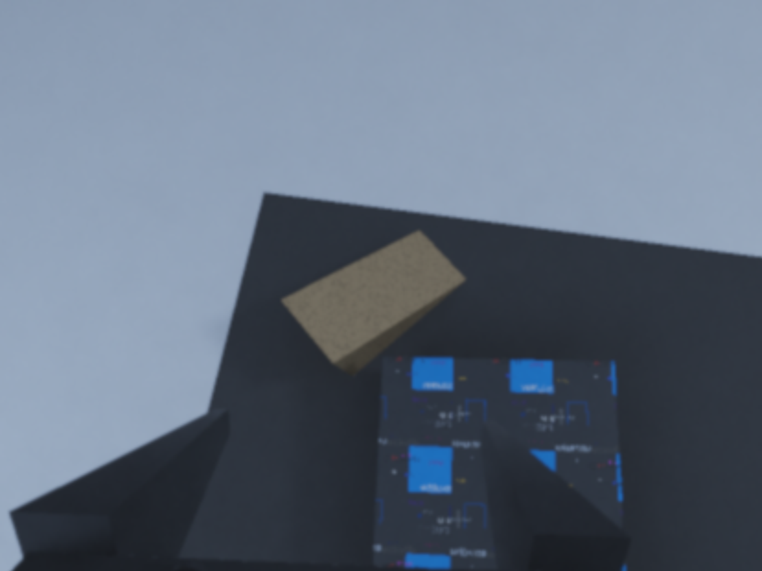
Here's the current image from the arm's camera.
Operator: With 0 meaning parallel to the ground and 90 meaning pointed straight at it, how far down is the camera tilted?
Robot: About 71°.
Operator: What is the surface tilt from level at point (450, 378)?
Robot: About 0°.
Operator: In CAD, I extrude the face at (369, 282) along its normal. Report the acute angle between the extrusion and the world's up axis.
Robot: About 30°.
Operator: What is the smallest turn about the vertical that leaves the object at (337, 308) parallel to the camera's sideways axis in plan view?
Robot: About 40°.
